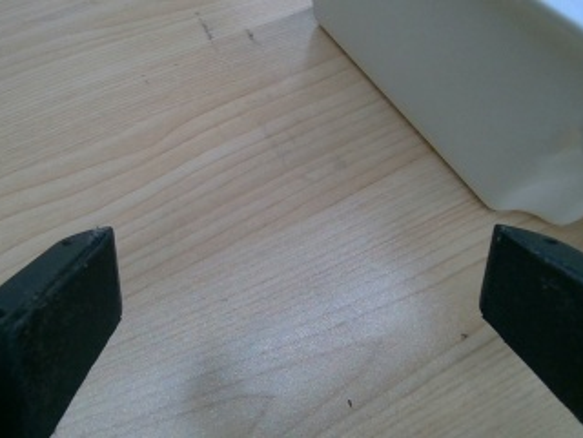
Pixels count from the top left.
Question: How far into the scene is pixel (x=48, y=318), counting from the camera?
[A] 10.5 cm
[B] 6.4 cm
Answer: [B] 6.4 cm

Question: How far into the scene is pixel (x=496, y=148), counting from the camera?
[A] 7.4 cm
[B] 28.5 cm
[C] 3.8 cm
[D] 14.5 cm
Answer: [D] 14.5 cm

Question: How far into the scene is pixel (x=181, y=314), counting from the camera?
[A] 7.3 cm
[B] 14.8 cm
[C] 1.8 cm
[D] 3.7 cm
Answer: [B] 14.8 cm

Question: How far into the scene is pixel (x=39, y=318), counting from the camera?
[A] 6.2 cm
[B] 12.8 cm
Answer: [A] 6.2 cm

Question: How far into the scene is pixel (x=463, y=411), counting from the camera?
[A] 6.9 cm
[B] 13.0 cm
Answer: [B] 13.0 cm

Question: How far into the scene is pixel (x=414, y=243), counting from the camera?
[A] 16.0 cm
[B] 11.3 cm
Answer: [A] 16.0 cm

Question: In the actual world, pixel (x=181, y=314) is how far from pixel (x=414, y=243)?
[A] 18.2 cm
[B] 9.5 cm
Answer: [B] 9.5 cm

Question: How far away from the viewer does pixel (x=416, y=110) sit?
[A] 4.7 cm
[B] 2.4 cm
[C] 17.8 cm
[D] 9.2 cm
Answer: [C] 17.8 cm

